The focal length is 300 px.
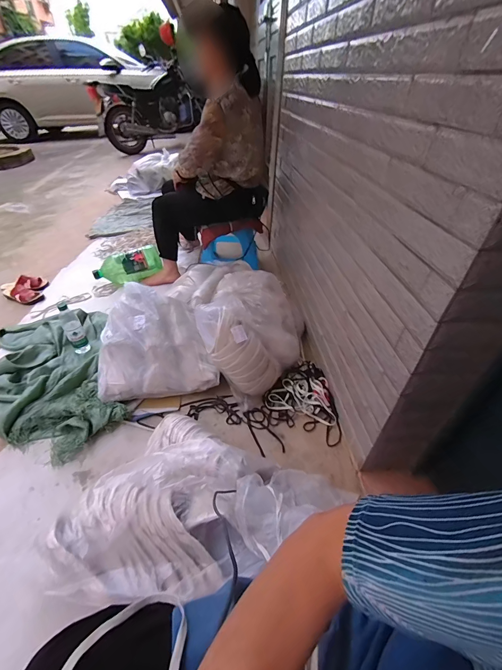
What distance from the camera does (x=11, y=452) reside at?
36.59 inches

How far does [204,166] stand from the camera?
133.3 centimetres

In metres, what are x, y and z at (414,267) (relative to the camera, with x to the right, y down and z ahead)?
(0.312, -0.129, 0.580)

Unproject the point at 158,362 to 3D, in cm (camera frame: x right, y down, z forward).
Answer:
(-31.3, 9.4, 102.9)

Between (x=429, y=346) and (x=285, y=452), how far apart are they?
553 mm

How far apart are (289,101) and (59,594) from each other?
1898 millimetres

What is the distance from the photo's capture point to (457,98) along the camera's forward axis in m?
0.461

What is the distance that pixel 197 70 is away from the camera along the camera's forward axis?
1.639 meters

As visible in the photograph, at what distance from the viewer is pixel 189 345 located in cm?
105.5

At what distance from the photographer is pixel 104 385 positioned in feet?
3.275

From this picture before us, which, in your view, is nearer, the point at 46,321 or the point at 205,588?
the point at 205,588

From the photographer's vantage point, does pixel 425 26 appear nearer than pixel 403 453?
Yes

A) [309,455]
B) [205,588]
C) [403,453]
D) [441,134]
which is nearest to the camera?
[441,134]

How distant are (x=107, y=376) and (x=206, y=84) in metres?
1.683

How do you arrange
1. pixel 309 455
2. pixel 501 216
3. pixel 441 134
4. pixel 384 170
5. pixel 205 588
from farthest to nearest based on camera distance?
pixel 309 455 → pixel 384 170 → pixel 205 588 → pixel 441 134 → pixel 501 216

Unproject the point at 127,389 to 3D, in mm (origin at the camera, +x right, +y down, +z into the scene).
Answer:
(-406, 181, 1002)

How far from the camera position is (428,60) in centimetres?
52.1

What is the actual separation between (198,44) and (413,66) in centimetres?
140.8

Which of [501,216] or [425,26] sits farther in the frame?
[425,26]

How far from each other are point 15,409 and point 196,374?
59.0cm

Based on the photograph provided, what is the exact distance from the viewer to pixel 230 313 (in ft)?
3.172

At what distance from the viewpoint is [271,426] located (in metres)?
0.995

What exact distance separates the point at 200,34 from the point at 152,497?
1.903 m
